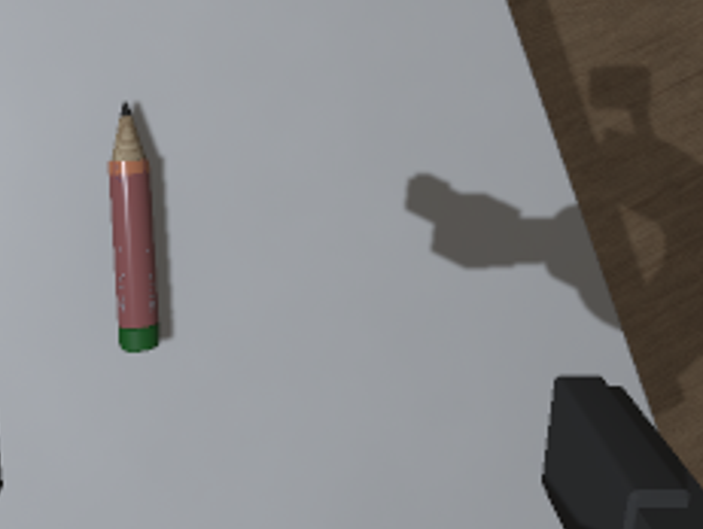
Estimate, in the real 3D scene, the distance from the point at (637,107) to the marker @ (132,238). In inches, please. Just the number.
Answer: 46.7
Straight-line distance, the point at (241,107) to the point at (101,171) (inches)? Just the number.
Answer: 2.5
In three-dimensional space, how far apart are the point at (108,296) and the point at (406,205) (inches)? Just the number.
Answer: 5.4
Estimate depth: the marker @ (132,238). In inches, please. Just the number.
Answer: 11.4
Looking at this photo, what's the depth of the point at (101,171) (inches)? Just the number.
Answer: 11.7
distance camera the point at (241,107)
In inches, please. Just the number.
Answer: 12.2
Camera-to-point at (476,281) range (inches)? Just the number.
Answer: 14.1
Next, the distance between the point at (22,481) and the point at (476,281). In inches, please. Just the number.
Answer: 8.5
